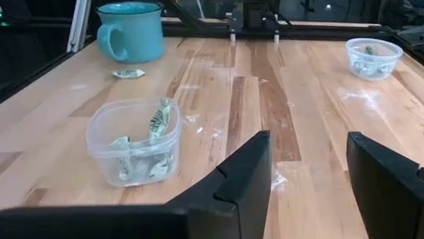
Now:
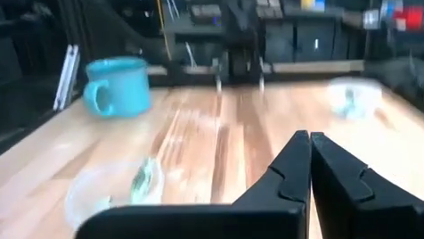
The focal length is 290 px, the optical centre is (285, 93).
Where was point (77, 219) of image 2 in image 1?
[98, 153]
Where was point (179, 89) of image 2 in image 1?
[192, 39]
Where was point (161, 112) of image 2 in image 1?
[175, 60]
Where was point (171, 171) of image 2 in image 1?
[187, 116]
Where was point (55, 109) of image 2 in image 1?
[69, 51]
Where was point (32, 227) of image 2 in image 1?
[55, 159]
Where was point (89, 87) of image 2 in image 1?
[102, 30]
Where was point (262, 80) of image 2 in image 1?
[277, 35]
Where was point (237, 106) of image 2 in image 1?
[251, 58]
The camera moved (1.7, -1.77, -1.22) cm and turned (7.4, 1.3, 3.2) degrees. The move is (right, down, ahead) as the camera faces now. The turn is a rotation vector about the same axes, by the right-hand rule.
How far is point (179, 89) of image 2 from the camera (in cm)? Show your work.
In image 1: (192, 39)
Lens distortion: small
With the camera's turn undone = (192, 39) rotated by (-7.4, -1.3, -3.2) degrees = (184, 82)
Parallax in y = 82 - 89 = -7 px, too small to triangulate
Estimated depth: about 71.4 cm
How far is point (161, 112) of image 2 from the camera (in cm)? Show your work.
In image 1: (175, 60)
Lens distortion: small
With the camera's turn undone = (175, 60) rotated by (-7.4, -1.3, -3.2) degrees = (167, 104)
Parallax in y = 104 - 112 = -8 px, too small to triangulate
Estimated depth: about 58.4 cm
